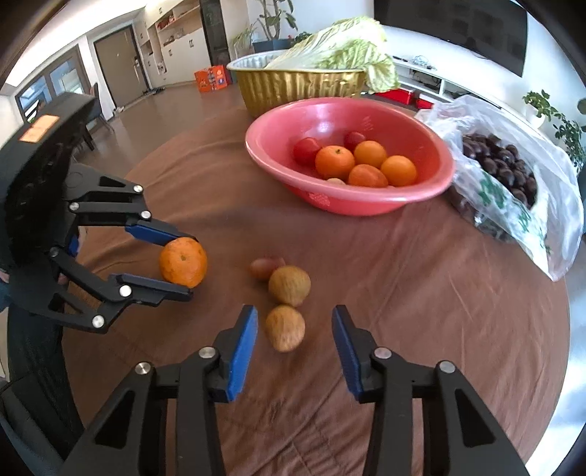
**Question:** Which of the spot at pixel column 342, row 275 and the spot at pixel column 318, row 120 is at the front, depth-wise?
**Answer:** the spot at pixel column 342, row 275

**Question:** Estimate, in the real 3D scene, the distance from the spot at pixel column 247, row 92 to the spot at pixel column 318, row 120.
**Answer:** 5.6 inches

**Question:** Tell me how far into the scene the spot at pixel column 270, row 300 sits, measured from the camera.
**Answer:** 6.1 inches

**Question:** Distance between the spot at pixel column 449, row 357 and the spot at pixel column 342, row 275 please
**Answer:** 4.1 inches

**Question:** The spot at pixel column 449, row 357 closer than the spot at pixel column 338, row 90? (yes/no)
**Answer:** yes

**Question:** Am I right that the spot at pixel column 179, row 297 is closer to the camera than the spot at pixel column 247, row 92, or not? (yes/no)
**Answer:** yes

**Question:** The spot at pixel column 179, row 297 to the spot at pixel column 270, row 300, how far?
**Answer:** 2.6 inches

